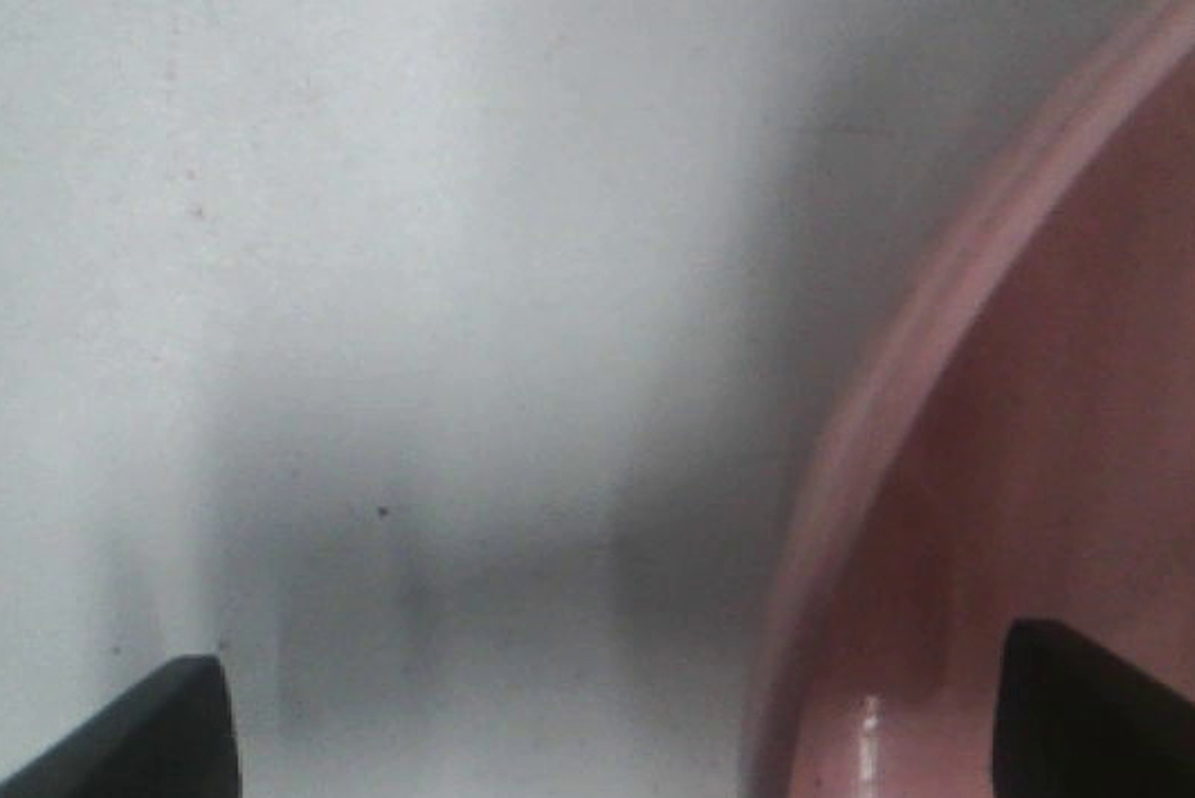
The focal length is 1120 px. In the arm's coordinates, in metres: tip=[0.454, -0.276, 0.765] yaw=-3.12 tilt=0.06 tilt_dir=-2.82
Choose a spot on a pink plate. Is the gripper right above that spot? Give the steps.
Pink plate: at (1137, 376)
Going straight down, the gripper lands at: (595, 687)
Error right in the picture ≈ 0.056 m
Error up in the picture ≈ 0.037 m
Picture right, in the arm's axes = (cos(yaw), sin(yaw)) = (cos(-3.12), sin(-3.12)) = (-1.000, -0.022)
Picture up, in the arm's axes = (-sin(yaw), cos(yaw)) = (0.022, -1.000)
Move = error right × picture right + error up × picture up = 0.056 × (-1.000, -0.022) + 0.037 × (0.022, -1.000) = (-0.055, -0.038) m
New position = tip + move = (0.454, -0.276) + (-0.055, -0.038) = (0.399, -0.314) m
Distance to move = √((-0.055)² + (-0.038)²) = 0.067 m
Lined up (within 0.02 m)? 0.067 ≥ 0.02, so no
